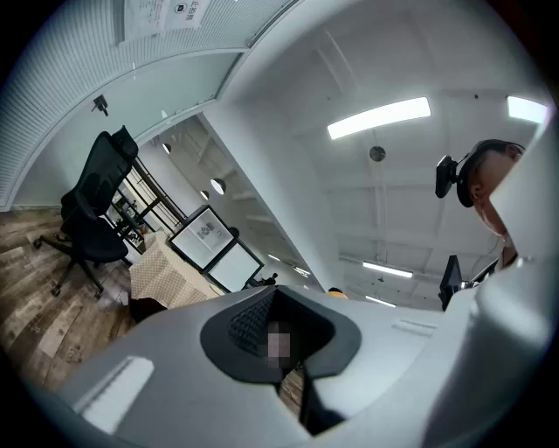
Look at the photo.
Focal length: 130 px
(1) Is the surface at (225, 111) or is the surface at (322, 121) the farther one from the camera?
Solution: the surface at (322, 121)
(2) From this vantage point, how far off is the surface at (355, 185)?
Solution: 2.64 m
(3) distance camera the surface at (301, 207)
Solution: 3.00 m
